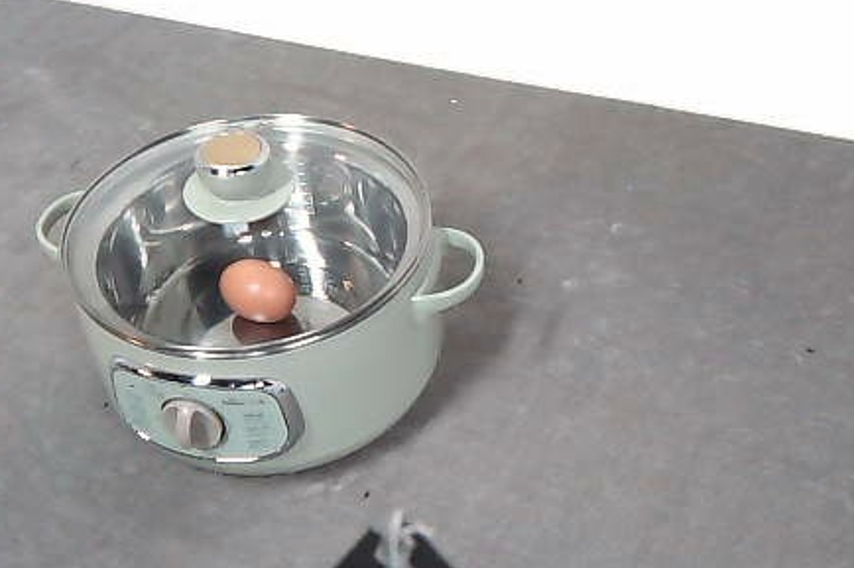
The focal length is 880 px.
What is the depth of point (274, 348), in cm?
50.7
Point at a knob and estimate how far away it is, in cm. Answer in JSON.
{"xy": [195, 425], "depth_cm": 52.6}
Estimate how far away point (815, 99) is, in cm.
81.1
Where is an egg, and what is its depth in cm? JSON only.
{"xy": [256, 287], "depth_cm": 60.8}
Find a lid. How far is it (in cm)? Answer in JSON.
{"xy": [217, 189], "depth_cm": 53.7}
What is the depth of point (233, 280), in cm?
61.5
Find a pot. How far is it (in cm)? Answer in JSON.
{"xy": [278, 203], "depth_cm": 54.2}
